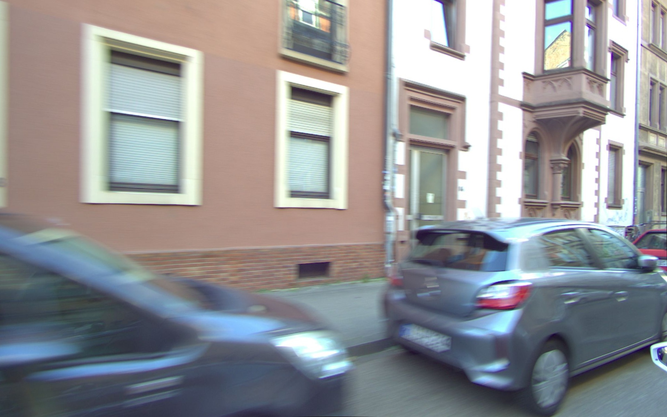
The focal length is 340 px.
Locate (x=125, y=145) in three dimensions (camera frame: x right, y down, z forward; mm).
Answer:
(-3075, -923, 4997)

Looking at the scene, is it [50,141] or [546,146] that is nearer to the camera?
[50,141]

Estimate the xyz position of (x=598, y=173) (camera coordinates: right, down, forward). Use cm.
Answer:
(928, -126, 1211)

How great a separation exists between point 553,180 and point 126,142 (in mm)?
10782

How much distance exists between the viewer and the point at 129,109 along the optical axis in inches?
193

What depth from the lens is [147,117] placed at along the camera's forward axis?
5.15m

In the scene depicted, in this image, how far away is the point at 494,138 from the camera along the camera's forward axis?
8802 millimetres

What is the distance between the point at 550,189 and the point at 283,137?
837cm

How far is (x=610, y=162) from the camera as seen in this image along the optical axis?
13.1 metres

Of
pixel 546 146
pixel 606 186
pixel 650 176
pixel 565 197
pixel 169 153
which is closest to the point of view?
pixel 169 153

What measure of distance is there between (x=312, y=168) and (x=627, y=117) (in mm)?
13874

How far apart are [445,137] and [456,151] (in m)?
0.43

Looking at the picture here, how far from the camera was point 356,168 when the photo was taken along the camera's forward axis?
675 cm

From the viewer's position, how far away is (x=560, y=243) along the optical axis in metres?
3.31

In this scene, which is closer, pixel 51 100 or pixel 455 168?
pixel 51 100

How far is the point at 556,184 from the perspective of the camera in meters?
10.1

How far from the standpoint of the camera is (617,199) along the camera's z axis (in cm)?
1300

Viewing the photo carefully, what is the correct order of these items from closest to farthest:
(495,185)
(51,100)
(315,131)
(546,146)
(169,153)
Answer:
(51,100) < (169,153) < (315,131) < (495,185) < (546,146)

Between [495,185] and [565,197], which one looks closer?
[495,185]

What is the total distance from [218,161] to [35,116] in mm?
2244

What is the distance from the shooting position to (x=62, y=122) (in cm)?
436

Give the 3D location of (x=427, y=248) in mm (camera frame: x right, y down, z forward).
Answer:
(1018, 405, 3800)

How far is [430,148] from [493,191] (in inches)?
84.8
